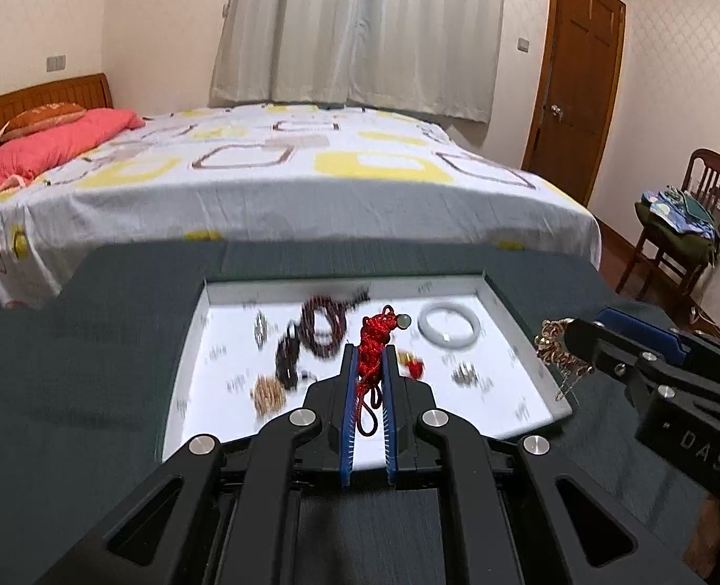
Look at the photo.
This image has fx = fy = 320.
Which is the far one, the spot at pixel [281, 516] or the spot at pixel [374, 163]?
The spot at pixel [374, 163].
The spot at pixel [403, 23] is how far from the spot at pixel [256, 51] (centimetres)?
About 82.1 cm.
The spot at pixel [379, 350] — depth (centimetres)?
About 12.2 cm.
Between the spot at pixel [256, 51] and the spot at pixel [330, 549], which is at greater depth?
The spot at pixel [256, 51].
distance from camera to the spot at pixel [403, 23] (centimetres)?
About 129.2 cm.
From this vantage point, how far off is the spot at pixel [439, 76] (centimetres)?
About 148.9 cm.
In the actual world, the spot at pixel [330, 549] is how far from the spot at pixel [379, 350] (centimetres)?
About 15.0 cm.
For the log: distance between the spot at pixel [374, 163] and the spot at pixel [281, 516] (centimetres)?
About 61.9 cm.
